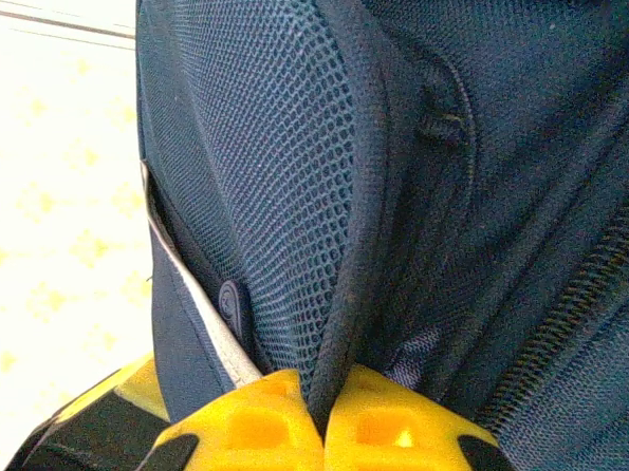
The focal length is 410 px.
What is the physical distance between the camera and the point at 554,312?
0.302 ft

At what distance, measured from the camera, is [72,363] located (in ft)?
1.985

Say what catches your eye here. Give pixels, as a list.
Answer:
- mesh pocket (292, 163)

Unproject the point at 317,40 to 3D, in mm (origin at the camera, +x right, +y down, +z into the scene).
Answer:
(1, -34, 71)

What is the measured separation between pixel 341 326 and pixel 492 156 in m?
0.050

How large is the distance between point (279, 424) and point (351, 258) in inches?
1.22

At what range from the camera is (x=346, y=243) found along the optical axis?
0.235ft

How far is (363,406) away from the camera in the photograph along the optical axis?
73 millimetres

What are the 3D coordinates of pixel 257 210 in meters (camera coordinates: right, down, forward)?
(-0.012, -0.005, 0.091)

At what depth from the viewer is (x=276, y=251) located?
87 millimetres

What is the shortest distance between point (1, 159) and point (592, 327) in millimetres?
710

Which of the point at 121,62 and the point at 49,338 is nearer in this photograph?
the point at 49,338

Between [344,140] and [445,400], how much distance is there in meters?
0.071

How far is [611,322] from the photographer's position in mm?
87

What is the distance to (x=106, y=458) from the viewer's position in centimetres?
19.0

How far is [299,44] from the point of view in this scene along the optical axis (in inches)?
2.89

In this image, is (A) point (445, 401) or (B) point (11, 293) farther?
(B) point (11, 293)

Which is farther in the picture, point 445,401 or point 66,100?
point 66,100
